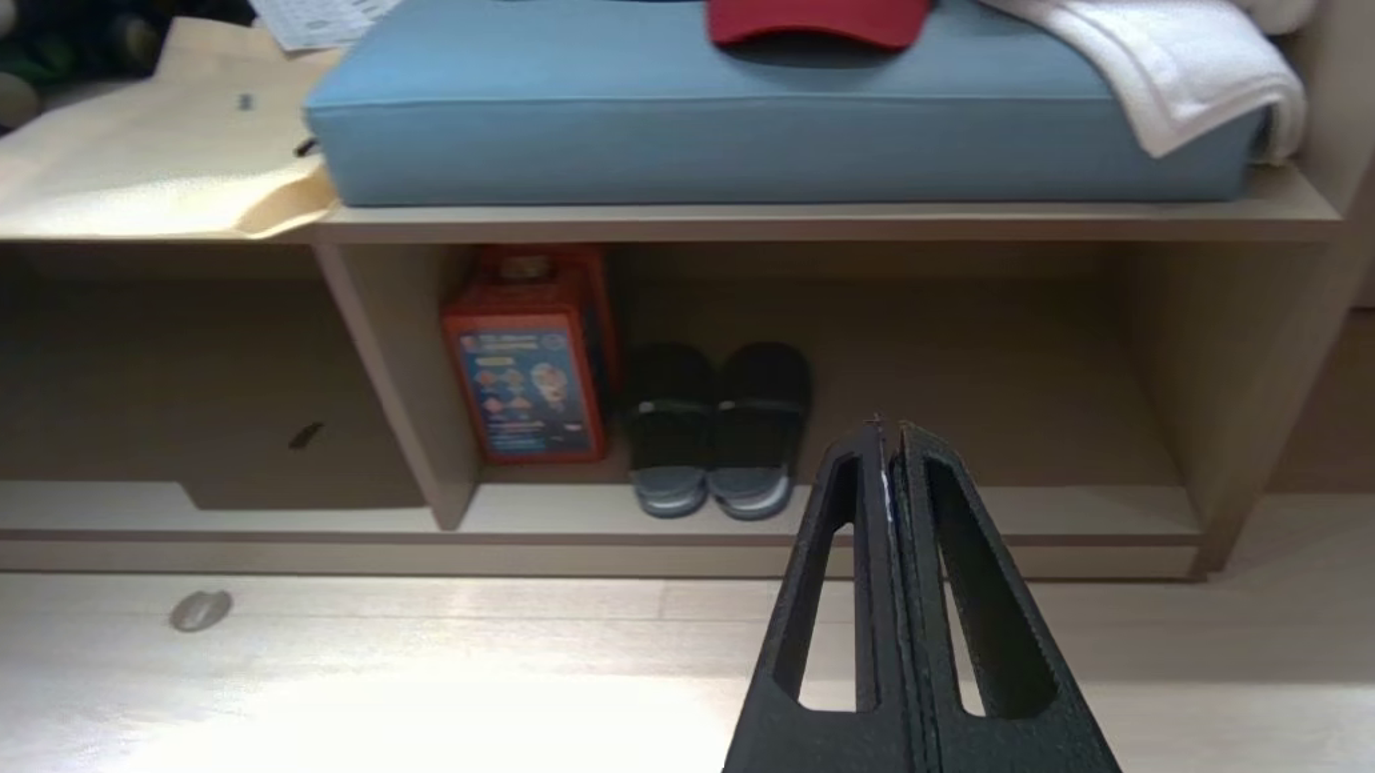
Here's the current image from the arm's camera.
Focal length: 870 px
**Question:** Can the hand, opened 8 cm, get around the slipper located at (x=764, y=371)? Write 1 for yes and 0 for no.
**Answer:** 0

